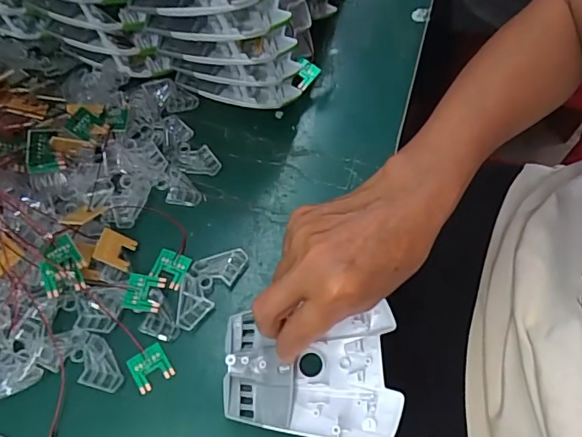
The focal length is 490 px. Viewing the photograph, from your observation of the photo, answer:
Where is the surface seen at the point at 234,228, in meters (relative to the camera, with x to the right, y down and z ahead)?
(-0.043, 0.007, 0.375)

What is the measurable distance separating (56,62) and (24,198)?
15.4 centimetres

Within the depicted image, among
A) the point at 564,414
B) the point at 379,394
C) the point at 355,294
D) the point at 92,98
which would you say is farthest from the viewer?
the point at 92,98

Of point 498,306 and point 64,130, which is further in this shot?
point 498,306

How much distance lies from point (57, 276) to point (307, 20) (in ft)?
0.926

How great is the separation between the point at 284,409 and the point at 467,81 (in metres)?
0.251

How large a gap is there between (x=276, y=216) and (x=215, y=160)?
0.068 metres

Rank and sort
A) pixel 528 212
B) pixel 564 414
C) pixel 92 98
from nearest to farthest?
1. pixel 564 414
2. pixel 92 98
3. pixel 528 212

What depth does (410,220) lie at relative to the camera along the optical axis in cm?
28.3

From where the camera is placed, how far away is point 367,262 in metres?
0.266

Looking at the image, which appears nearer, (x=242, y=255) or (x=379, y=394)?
(x=379, y=394)

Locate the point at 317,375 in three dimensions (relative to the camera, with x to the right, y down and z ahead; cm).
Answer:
(1.8, 10.3, 32.0)

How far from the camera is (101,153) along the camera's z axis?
1.262 feet

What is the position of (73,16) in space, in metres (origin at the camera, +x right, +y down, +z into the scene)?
(-0.175, -0.163, 0.390)

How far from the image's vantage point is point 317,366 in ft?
1.055

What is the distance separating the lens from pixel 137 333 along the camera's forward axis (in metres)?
0.333

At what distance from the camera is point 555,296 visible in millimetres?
370

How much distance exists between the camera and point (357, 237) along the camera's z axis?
0.900ft

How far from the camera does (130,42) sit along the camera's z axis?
413 mm

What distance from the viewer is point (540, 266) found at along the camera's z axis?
15.18 inches

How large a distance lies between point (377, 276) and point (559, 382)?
195 millimetres

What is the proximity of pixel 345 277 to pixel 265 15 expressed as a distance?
207 millimetres

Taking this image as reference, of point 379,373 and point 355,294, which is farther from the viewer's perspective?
point 379,373
